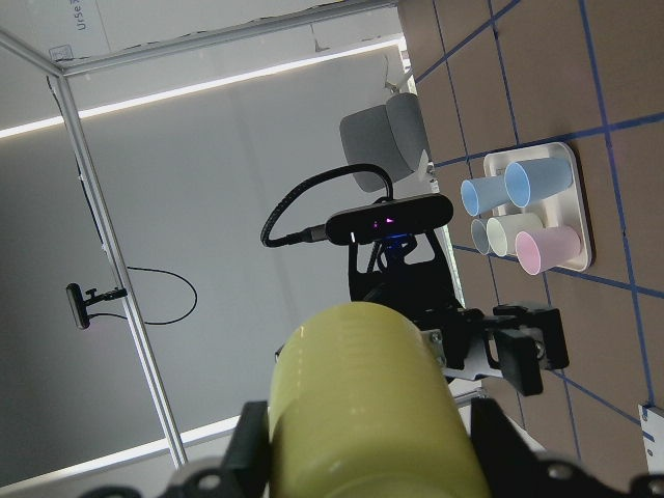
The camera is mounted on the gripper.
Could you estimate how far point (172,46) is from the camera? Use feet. 4.3 ft
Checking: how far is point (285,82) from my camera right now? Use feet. 7.1 ft
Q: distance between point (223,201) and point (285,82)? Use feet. 2.0 ft
